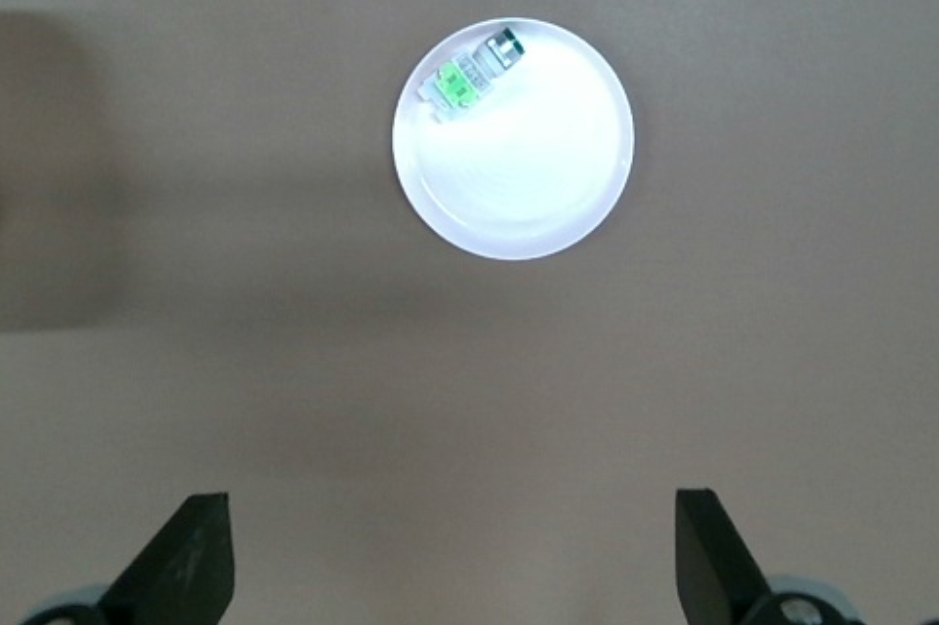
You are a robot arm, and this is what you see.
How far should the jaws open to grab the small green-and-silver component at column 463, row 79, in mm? About 36mm
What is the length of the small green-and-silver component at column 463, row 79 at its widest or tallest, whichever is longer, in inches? About 3.1in
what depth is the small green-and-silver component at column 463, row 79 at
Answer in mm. About 558mm
